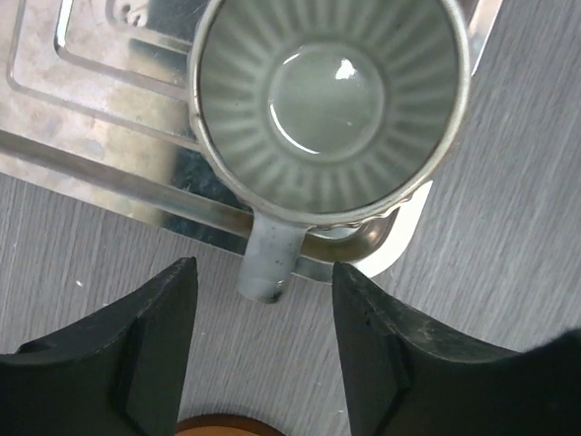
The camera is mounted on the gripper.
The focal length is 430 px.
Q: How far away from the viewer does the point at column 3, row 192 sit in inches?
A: 8.7 inches
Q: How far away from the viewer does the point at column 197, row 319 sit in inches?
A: 8.9 inches
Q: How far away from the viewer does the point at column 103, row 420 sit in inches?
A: 2.6 inches
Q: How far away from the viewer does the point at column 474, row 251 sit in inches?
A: 8.3 inches
